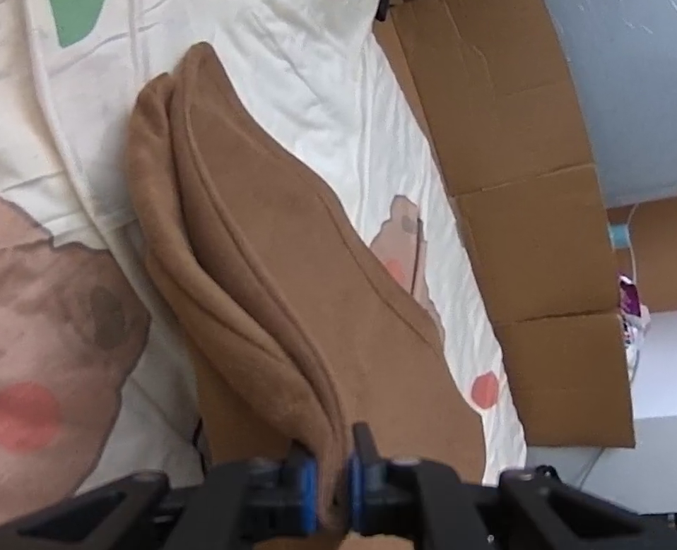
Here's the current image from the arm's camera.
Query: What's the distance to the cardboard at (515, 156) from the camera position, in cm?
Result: 66.3 cm
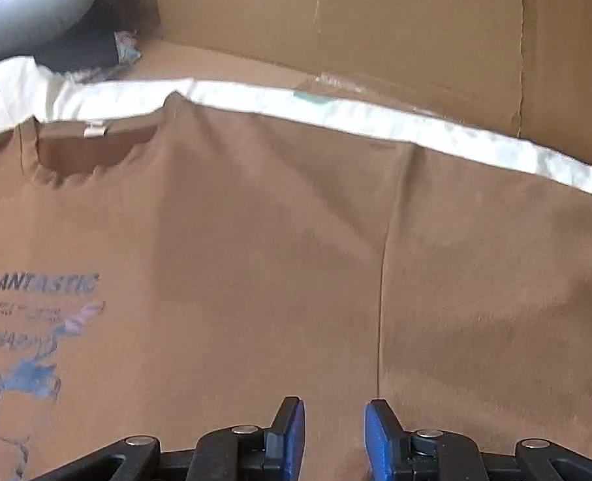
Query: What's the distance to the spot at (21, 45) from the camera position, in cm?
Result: 52.1 cm
